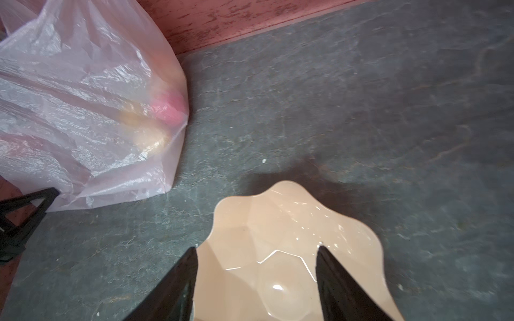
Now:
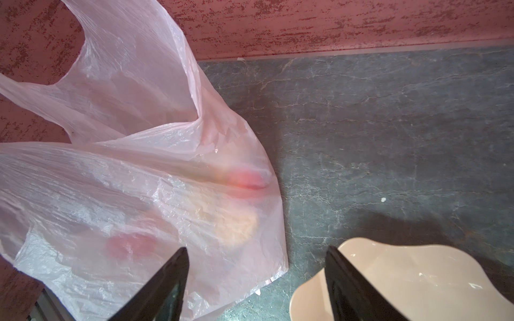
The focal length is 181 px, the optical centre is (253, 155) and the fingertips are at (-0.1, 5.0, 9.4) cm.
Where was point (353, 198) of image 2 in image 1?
[243, 166]
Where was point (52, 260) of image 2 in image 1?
out of view
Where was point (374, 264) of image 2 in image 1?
[251, 216]
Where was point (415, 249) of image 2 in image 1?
[269, 191]
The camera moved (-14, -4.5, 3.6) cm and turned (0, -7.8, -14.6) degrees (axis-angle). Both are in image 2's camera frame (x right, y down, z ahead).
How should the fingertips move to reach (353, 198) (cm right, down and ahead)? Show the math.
Same point in image 1: (243, 166)
Lens distortion: small
Without the rotation = (243, 166) rotated by (0, 7.8, 14.6) degrees = (265, 166)
Shift in x = 265 − 353 = -88 px
Pixels from centre = 265 − 253 = 12 px
Depth = (focal length × move right − pixels from centre × move ahead) ÷ shift = (181 × (-14) − 12 × 3.6) ÷ (-88) = (-2534 − 43.2) ÷ (-88) = -2577.2 ÷ (-88) = 29.3 cm
Right of the camera ≈ 16.3 cm
Down from the camera ≈ 6.4 cm
From the fingertips = (right, down, depth) − fingertips = (16.3, 6.4, 29.3) − (-0.1, 5.0, 9.4) = (16.4, 1.4, 19.9) cm
Would the fingertips close on that exact spot? no
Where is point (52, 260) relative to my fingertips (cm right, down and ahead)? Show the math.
Same point in image 1: out of view, so can't triangulate
Estimated depth ≈ 15.5 cm
Right of the camera ≈ -17.3 cm
Down from the camera ≈ 8.4 cm
From the fingertips = (right, down, depth) − fingertips = (-17.3, 8.4, 15.5) − (-0.1, 5.0, 9.4) = (-17.2, 3.4, 6.1) cm
Would the fingertips close on that exact spot? no
